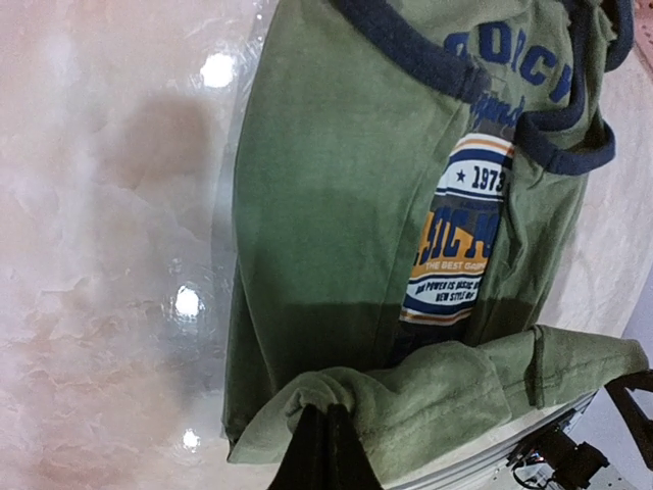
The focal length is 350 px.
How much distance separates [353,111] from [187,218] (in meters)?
0.088

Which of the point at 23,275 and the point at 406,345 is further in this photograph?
the point at 406,345

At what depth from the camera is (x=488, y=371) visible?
14.5 cm

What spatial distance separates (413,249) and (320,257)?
53 millimetres

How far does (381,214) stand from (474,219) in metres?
0.074

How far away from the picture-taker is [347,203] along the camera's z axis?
0.535ft

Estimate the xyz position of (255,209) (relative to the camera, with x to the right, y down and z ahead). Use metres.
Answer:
(-0.030, -0.013, 0.150)

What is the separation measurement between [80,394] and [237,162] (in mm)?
163

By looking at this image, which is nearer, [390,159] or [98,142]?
[98,142]

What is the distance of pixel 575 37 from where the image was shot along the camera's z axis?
173mm

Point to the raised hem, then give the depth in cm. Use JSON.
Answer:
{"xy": [429, 393], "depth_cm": 12.7}

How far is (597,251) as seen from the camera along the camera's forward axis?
0.999 ft

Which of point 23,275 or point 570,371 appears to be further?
point 570,371

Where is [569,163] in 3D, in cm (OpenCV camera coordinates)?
(15.7, -4.8, 18.1)

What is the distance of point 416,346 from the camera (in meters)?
0.227

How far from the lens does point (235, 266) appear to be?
162 mm

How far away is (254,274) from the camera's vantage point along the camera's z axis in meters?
0.159

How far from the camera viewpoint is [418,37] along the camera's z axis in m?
0.129
